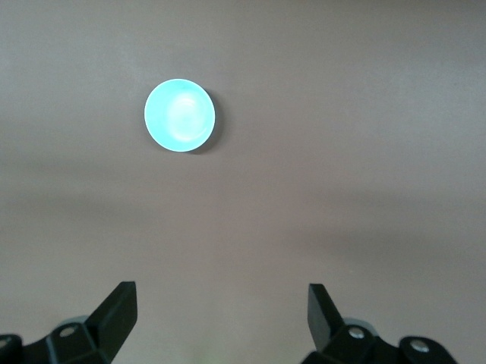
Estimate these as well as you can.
Query: For my lab report, what is the width of the blue bowl?
Result: 121 mm.
Query: What's the camera depth reading for the blue bowl?
Result: 530 mm.
